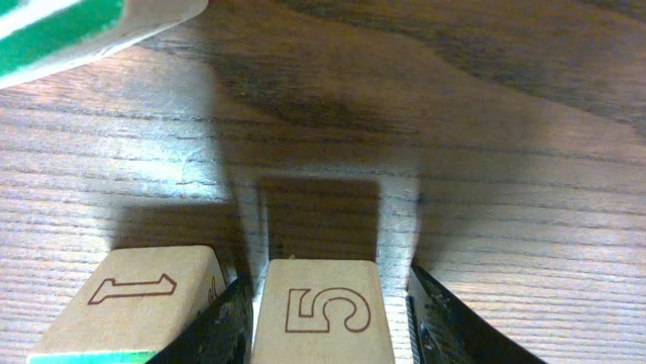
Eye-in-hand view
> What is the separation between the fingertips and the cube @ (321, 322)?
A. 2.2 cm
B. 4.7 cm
A
